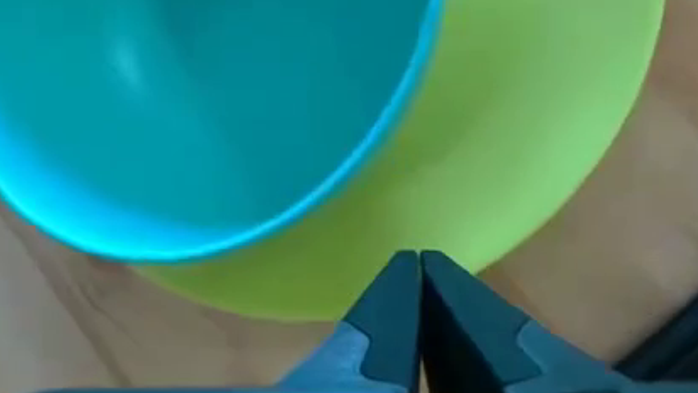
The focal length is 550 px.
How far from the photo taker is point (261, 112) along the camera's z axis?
195 mm

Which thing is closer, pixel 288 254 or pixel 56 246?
pixel 288 254

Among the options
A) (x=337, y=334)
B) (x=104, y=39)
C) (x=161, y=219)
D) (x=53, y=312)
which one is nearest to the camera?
(x=337, y=334)

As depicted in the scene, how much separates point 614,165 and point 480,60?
60 mm

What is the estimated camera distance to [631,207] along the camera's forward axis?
0.19 meters

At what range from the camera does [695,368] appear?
171 millimetres

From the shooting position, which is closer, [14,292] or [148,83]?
[148,83]

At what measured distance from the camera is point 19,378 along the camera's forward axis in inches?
9.69

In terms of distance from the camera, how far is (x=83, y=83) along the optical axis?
0.19 m

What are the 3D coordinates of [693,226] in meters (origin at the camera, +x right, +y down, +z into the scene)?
(0.116, 0.010, 0.180)

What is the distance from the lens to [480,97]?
0.638 feet

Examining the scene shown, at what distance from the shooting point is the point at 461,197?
0.19m

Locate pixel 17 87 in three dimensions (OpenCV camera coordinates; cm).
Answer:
(-10.3, -3.4, 17.3)

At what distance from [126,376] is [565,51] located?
8.37 inches

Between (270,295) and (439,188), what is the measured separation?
0.07 m

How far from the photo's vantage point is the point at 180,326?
0.746 feet

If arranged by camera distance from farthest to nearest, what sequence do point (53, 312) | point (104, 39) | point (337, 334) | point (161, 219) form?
point (53, 312), point (104, 39), point (161, 219), point (337, 334)

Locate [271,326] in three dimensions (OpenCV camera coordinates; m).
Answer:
(-0.030, 0.050, 0.217)

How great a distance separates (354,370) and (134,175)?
0.464 ft

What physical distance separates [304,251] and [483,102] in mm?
83

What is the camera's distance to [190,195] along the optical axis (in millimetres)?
184

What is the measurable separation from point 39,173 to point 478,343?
14.5cm

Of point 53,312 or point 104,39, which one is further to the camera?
point 53,312
